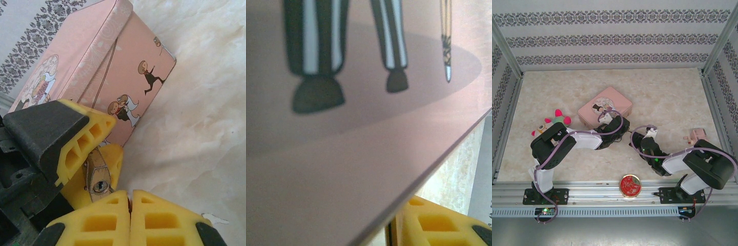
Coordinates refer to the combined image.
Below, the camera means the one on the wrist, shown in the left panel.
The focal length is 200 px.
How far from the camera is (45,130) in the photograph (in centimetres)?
11.0

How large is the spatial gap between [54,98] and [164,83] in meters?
0.111

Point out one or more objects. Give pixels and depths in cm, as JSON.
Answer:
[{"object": "desk", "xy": [229, 102], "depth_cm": 14.9}, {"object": "padlock", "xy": [97, 179], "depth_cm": 13.0}, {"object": "pink box", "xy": [81, 66], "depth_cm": 16.5}]

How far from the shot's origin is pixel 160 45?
0.189 m

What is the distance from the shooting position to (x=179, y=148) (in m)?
0.164

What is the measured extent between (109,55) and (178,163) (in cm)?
10.6

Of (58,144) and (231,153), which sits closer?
(58,144)

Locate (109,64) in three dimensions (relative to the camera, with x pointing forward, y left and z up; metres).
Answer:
(0.173, 0.011, 0.050)

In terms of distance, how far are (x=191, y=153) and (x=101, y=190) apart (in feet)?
0.239

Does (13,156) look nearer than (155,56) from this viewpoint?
Yes

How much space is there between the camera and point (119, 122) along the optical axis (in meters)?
0.199

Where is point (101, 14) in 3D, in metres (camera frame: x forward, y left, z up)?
(0.175, 0.018, 0.094)

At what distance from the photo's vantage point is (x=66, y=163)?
0.105 meters

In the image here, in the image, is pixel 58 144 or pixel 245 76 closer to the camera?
pixel 58 144

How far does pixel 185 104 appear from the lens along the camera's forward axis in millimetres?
179

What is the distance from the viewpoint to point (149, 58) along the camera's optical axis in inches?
7.42

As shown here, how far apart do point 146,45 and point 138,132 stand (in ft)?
0.275

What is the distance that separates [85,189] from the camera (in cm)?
12.6
